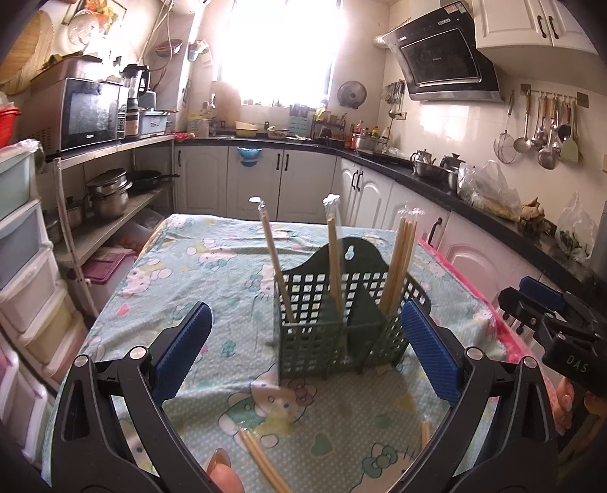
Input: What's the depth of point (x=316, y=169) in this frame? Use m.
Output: 1.745 meters
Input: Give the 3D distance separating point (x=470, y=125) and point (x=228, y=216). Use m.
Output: 1.854 meters
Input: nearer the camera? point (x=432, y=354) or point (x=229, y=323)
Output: Point (x=432, y=354)
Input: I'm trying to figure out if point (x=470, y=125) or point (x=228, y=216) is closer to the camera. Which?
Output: Point (x=470, y=125)
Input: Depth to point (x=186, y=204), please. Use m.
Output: 1.685 meters
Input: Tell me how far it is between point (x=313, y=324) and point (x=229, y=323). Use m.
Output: 0.169 meters
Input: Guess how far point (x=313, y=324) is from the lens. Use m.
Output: 0.210 meters
